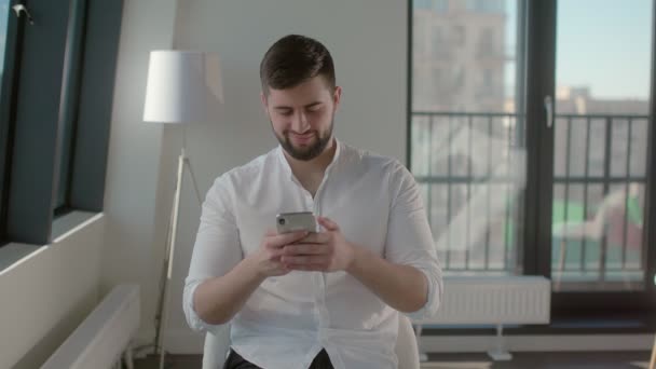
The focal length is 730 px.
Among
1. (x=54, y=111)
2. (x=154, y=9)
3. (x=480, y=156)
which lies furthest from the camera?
(x=480, y=156)

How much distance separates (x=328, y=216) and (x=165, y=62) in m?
1.88

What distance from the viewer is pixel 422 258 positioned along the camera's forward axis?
1860 millimetres

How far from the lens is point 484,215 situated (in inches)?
180

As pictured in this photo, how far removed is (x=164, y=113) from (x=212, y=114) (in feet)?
0.75

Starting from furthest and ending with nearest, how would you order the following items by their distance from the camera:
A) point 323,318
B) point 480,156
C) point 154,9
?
point 480,156, point 154,9, point 323,318

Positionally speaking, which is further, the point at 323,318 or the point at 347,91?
the point at 347,91

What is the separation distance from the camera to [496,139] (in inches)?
175

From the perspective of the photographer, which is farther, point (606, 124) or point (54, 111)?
point (606, 124)

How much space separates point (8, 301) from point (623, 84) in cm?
366

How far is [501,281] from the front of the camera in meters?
4.02

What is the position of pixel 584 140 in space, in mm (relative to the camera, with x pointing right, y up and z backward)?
(1627, 277, -4664)

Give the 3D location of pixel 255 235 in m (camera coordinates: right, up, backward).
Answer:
(-0.19, -0.13, -1.91)

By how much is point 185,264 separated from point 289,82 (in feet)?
8.05

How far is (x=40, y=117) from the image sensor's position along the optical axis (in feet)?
9.11

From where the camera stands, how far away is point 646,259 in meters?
4.39

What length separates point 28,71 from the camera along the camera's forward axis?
276cm

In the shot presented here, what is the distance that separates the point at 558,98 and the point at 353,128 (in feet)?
4.26

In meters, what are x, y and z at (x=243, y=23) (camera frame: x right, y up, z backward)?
(-0.46, 0.88, -4.00)

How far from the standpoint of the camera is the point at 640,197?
15.1 ft

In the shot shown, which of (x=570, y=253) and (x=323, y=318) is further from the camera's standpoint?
(x=570, y=253)

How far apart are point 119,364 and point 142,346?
1.95 ft

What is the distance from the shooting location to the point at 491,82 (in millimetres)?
4363
